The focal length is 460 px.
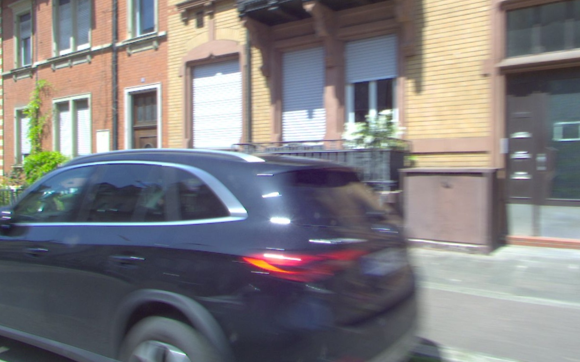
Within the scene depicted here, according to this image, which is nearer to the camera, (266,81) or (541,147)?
(541,147)

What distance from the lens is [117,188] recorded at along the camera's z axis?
10.5 ft

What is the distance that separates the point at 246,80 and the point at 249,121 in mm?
951

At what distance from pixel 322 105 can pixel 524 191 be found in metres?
4.14

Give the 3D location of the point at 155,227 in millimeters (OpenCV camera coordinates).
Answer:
(-796, 263, 2752)

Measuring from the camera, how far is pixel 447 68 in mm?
7842

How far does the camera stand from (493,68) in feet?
24.1

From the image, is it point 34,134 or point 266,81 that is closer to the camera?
point 266,81

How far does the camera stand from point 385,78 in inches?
341

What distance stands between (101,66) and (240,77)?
528 cm

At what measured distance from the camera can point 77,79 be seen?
14.3 meters

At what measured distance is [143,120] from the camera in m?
13.4

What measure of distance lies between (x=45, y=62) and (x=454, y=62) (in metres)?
13.3

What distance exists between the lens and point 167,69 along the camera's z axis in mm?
12050

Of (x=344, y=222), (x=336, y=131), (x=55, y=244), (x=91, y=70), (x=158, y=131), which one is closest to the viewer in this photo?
(x=344, y=222)

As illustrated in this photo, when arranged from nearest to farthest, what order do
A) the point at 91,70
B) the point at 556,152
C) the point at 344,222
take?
the point at 344,222
the point at 556,152
the point at 91,70

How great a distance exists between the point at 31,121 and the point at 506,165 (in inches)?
584

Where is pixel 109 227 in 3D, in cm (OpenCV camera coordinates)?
(-114, 28, 292)

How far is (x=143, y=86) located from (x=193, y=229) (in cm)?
1104

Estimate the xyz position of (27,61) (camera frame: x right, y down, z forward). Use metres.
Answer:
(-9.60, -4.20, 16.98)

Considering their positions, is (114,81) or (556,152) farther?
(114,81)

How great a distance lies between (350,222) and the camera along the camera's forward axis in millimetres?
2544

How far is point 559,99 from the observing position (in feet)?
23.1
